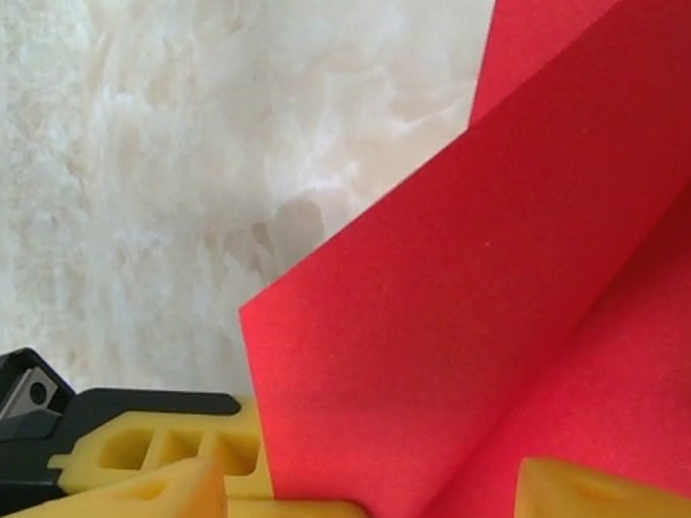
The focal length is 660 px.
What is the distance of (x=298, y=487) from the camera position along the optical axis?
13.0cm

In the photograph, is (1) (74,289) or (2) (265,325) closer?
(2) (265,325)

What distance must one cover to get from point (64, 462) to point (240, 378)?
0.09 m

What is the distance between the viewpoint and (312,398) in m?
0.12

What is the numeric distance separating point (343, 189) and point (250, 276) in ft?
0.19

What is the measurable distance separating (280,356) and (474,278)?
38 mm

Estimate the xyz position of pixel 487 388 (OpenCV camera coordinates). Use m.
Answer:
(0.025, 0.023, 0.115)

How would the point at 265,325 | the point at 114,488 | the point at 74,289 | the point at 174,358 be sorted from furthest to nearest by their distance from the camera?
the point at 74,289
the point at 174,358
the point at 265,325
the point at 114,488

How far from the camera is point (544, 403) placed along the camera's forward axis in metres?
0.12

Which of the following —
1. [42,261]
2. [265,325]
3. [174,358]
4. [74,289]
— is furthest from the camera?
[42,261]

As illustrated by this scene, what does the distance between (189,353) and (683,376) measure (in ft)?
0.63

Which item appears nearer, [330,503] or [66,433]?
[330,503]

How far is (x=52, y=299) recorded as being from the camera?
0.41 m

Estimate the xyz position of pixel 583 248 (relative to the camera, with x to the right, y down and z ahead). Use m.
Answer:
(0.038, -0.002, 0.103)

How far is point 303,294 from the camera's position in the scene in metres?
0.11

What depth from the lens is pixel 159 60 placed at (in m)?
0.26

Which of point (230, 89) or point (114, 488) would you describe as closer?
point (114, 488)

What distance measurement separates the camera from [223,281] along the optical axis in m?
0.23

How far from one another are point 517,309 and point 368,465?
0.04 metres

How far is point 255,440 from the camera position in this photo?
0.14 m

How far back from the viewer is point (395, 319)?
11.1cm

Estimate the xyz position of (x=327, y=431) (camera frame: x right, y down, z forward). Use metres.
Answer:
(-0.003, 0.032, 0.123)

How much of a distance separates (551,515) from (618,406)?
4.2 cm
